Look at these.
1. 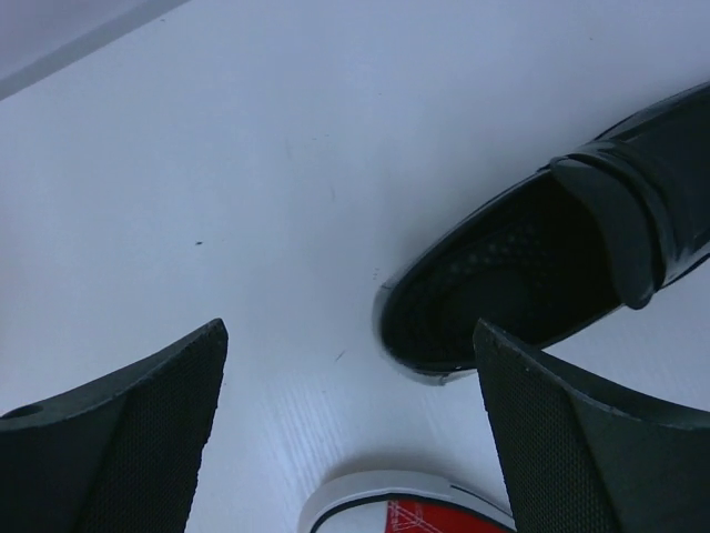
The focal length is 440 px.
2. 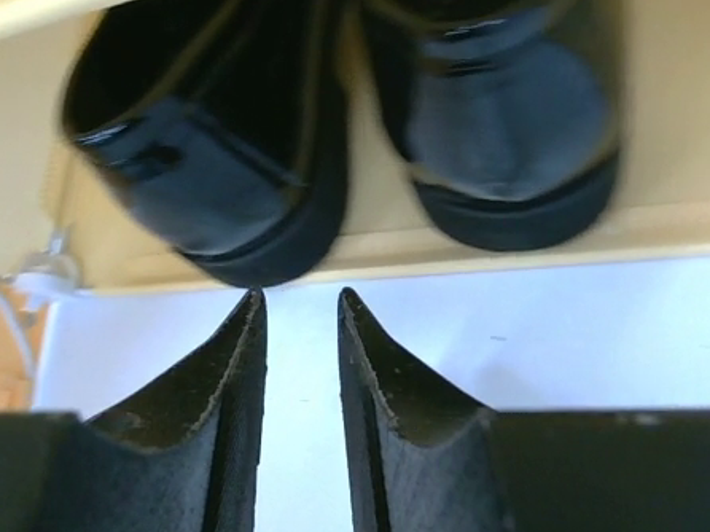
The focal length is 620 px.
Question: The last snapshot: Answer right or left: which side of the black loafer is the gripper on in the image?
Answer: right

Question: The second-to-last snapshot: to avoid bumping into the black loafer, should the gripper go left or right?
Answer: left

